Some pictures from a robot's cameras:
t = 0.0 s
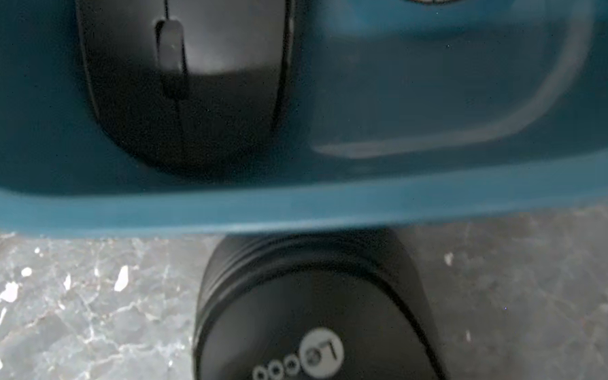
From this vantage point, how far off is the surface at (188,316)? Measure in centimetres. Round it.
About 14 cm

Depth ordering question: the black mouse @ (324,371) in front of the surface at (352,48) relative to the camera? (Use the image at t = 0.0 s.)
Yep

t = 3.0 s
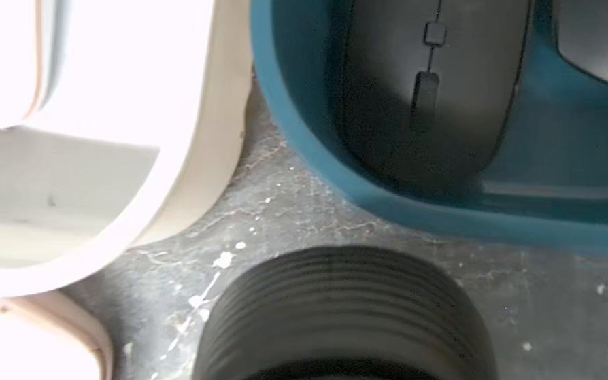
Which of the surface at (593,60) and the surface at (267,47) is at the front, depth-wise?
The surface at (267,47)

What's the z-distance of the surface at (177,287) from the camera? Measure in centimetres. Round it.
About 18 cm

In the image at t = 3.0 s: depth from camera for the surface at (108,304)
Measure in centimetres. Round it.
About 18 cm

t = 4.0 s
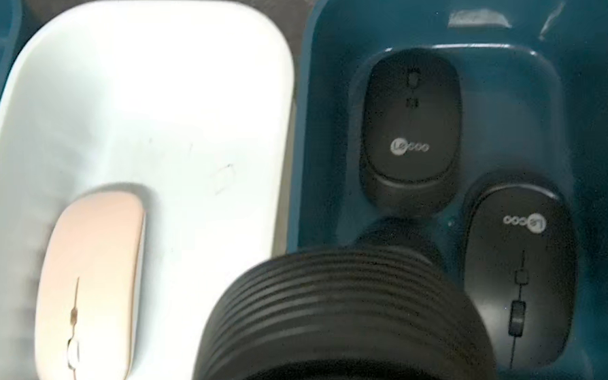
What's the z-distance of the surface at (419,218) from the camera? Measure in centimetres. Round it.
About 26 cm

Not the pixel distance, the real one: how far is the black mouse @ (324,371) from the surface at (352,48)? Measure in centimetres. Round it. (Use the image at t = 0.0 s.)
About 8 cm

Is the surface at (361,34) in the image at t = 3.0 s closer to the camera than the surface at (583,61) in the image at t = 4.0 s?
Yep

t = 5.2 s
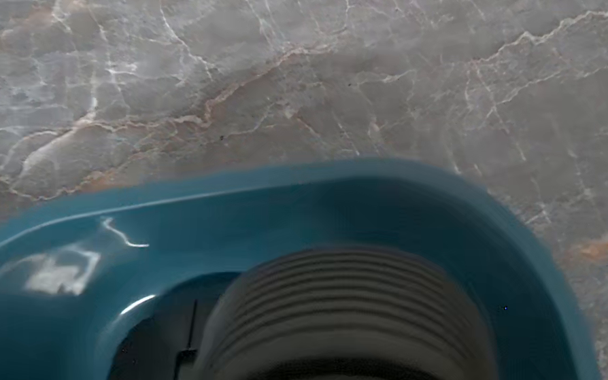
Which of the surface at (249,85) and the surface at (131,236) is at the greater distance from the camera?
The surface at (249,85)

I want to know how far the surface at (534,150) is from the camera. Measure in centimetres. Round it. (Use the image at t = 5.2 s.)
About 17 cm

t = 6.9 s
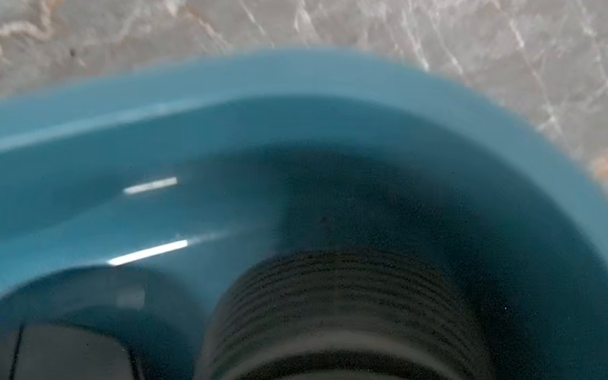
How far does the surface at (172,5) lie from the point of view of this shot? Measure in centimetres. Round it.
About 13 cm

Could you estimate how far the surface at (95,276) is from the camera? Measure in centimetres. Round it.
About 11 cm

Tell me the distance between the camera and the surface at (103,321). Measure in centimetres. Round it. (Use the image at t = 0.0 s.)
About 14 cm

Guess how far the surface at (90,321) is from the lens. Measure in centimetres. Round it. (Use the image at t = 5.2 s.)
About 15 cm

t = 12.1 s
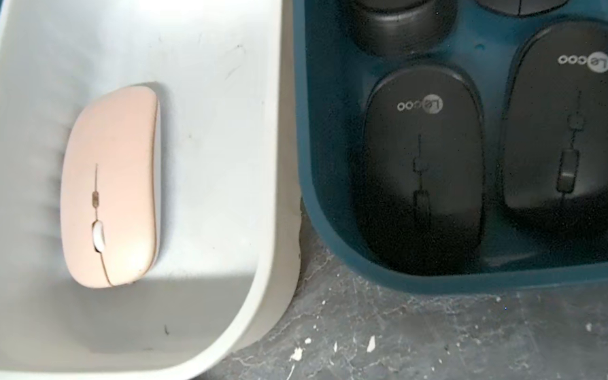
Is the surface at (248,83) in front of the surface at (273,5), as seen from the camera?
Nope

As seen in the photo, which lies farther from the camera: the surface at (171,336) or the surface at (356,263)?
The surface at (171,336)

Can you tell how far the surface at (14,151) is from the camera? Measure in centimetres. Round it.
About 26 cm

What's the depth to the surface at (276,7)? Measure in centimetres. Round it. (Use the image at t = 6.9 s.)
About 12 cm

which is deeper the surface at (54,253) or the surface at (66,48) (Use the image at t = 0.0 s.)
The surface at (54,253)

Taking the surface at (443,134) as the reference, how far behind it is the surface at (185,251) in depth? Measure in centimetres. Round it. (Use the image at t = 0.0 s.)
About 2 cm

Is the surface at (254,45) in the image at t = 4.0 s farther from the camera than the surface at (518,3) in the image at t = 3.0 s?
Yep

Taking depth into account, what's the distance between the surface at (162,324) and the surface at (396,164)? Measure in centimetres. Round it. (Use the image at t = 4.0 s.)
About 16 cm

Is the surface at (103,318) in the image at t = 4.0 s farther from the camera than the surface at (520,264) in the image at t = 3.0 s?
Yep

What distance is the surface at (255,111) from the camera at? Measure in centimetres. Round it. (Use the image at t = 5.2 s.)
About 19 cm

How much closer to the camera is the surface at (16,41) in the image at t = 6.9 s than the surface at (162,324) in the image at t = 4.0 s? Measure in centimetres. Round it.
15 cm

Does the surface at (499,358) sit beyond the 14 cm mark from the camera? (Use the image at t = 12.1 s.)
Yep

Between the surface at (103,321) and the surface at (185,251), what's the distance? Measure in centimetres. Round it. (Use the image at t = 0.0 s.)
About 3 cm

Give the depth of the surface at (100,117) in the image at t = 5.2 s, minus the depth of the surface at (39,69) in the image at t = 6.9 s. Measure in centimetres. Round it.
7 cm

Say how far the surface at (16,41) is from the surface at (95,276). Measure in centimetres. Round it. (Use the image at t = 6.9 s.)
About 6 cm

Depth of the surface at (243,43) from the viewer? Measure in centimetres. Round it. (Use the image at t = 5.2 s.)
About 20 cm

